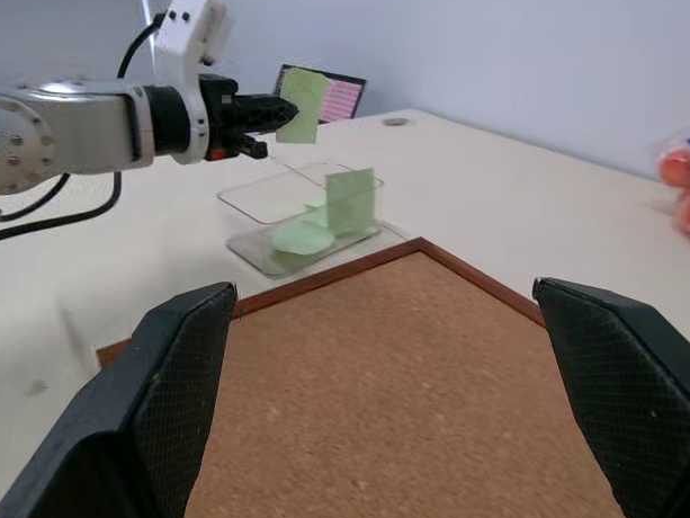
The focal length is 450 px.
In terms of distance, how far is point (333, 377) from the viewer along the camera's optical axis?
1.020 ft

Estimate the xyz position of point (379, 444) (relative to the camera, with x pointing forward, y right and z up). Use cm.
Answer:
(26.7, 2.1, -11.2)

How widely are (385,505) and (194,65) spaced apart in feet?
0.978

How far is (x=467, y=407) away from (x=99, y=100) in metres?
0.300

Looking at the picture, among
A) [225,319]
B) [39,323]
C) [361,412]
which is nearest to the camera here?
[225,319]

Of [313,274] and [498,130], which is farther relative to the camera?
[498,130]

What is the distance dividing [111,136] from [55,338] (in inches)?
6.98

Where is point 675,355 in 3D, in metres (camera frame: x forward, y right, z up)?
(0.065, 0.049, -0.014)

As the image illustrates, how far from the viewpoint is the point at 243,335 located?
0.348 meters

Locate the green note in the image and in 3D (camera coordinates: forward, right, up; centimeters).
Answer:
[304,103], at (39.7, -3.7, 14.0)

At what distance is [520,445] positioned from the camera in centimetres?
26.7

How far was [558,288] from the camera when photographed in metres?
0.094

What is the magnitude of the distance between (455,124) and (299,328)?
70.5 cm

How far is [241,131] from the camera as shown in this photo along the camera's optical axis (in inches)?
13.89

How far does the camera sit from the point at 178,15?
0.290m

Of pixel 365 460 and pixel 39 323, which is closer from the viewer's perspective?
pixel 365 460

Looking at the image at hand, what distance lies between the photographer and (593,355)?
7.9 cm

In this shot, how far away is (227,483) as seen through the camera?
24.3cm
